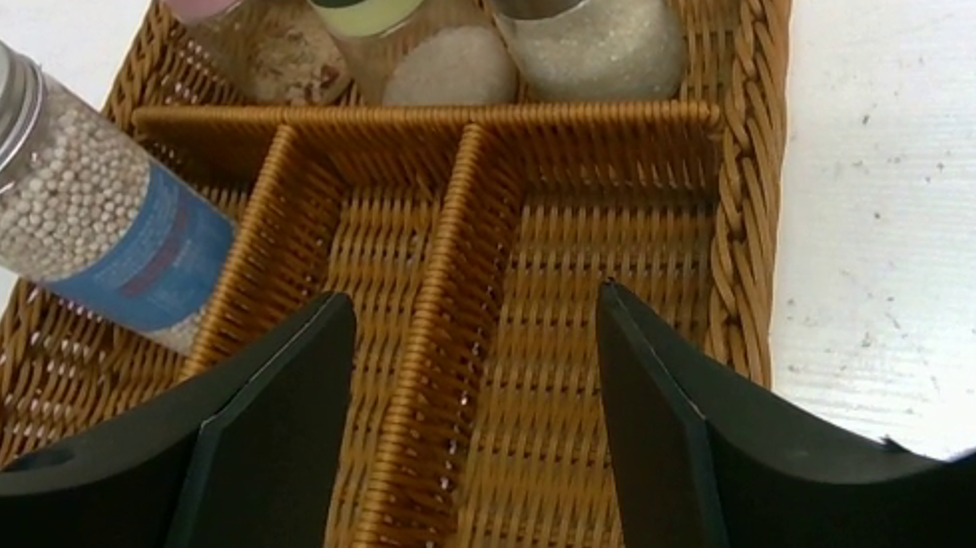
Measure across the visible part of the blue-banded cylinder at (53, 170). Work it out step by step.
Physical size ~ 5.9 cm
Edges: (6, 268), (87, 102)
Size in the image = sqrt((87 - 6)**2 + (268 - 102)**2) = 185 px
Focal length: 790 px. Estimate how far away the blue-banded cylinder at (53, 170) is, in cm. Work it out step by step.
Depth = focal length * physical size / size in the image = 790 * 5.9 / 185 = 25.2 cm
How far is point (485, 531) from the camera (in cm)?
26.3
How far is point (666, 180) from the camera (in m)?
0.287
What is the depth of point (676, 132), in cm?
25.9
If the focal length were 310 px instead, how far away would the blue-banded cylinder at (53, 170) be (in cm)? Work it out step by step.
Depth = focal length * physical size / size in the image = 310 * 5.9 / 185 = 9.9 cm
